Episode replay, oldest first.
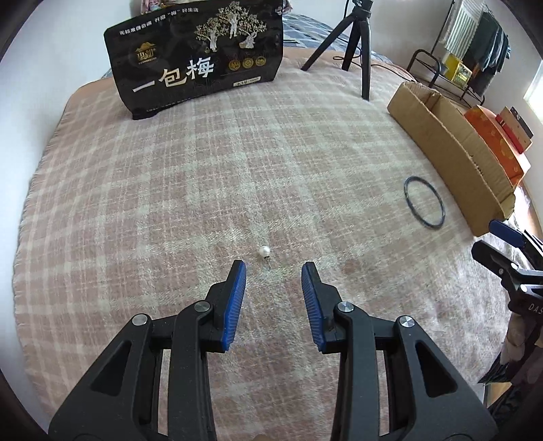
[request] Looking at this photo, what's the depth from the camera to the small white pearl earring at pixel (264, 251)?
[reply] Roughly 6.2 inches.
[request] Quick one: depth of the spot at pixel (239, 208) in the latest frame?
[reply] Roughly 6.9 inches.
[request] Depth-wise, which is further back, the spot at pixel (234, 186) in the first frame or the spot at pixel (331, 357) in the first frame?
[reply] The spot at pixel (234, 186) in the first frame.
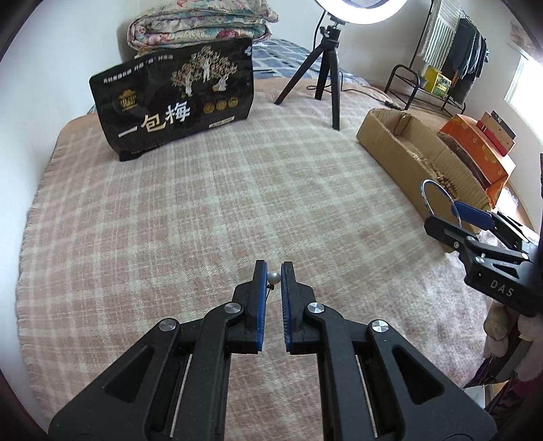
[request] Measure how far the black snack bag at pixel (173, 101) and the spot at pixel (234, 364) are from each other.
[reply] Roughly 12.5 inches.
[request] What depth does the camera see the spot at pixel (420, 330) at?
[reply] Roughly 6.5 inches.
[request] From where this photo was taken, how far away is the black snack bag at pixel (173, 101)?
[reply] Roughly 9.4 inches.
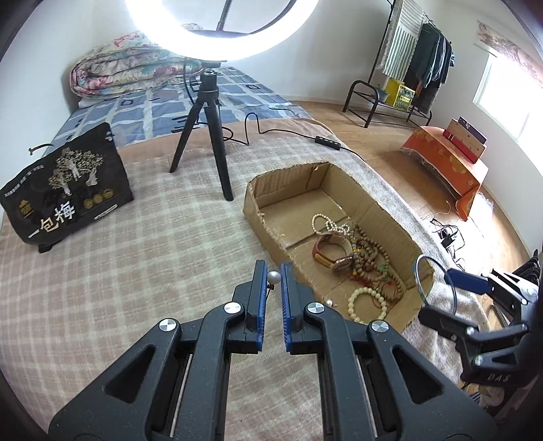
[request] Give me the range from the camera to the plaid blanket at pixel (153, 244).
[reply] Roughly 10.1 inches.
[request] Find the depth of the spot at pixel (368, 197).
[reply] Roughly 12.1 inches.
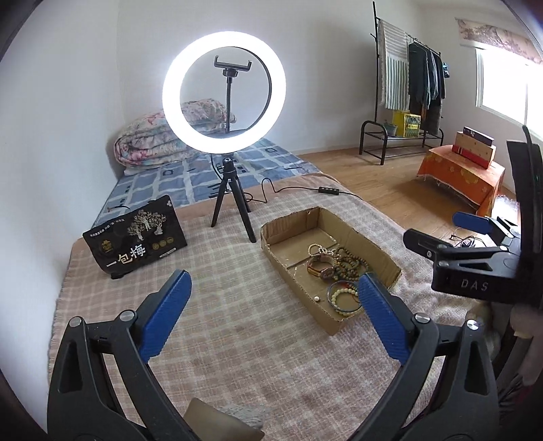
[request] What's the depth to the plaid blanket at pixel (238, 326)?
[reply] Roughly 12.5 inches.
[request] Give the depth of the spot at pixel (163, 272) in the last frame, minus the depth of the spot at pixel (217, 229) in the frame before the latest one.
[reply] 5.0 inches.
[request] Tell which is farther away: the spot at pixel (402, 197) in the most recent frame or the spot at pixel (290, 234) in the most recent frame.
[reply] The spot at pixel (402, 197) in the most recent frame.
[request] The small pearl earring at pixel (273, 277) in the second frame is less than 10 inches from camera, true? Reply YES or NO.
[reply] YES.
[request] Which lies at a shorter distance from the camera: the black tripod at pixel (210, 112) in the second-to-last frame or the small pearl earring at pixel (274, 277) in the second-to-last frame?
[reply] The small pearl earring.
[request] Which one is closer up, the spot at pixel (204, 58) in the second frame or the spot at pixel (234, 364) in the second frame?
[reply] The spot at pixel (234, 364) in the second frame.
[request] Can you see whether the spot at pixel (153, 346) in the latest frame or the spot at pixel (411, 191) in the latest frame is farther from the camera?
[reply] The spot at pixel (411, 191) in the latest frame.
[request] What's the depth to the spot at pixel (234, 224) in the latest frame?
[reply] Roughly 22.2 inches.
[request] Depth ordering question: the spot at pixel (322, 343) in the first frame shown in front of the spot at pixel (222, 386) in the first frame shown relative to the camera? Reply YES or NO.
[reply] YES.
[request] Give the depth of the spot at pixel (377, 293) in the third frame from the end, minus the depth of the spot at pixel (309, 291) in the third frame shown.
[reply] 3.7 inches.
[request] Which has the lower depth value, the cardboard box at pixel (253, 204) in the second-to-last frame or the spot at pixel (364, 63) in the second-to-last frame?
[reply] The cardboard box at pixel (253, 204) in the second-to-last frame.
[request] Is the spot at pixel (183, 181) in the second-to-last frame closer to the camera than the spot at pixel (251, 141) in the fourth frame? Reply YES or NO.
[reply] YES.
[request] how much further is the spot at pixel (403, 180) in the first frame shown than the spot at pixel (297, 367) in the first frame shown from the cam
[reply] Roughly 3.7 inches.
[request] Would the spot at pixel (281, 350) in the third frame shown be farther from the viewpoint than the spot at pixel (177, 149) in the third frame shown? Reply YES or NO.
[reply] NO.
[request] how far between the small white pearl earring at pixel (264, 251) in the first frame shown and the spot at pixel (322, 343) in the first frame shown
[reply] Roughly 3.9 inches.
